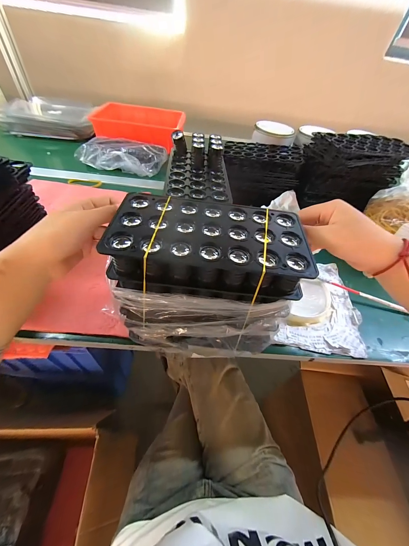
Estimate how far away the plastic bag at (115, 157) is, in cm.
64.0
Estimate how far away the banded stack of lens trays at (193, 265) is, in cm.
26.4
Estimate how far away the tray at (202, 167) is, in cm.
35.7
